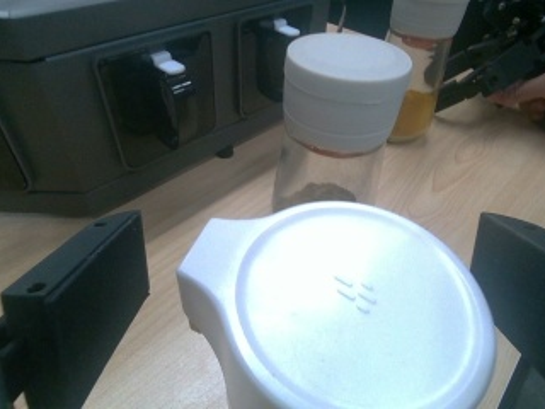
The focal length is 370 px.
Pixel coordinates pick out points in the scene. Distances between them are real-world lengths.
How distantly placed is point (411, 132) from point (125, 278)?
0.851 feet

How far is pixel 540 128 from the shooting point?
0.323 m

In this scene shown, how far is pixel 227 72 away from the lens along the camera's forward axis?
0.234m

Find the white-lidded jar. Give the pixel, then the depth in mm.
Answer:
(349, 307), 62 mm

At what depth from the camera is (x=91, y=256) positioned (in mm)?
73

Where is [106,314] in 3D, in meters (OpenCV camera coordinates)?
(-0.035, 0.023, 0.078)

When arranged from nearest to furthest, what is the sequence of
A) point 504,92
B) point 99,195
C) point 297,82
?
point 297,82 < point 99,195 < point 504,92

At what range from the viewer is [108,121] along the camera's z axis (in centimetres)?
19.1

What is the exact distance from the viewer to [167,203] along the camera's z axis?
25.0cm

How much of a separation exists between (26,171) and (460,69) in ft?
1.185

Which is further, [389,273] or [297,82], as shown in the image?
[297,82]

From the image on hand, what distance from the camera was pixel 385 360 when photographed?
6.0 cm

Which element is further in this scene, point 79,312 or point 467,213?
point 467,213

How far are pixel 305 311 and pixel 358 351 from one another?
1.1 cm

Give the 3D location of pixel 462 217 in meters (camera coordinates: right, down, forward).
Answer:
(0.123, 0.008, 0.238)

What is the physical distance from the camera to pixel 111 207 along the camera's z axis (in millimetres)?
226

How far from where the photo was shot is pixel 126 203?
0.797ft

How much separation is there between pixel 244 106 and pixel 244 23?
0.178ft
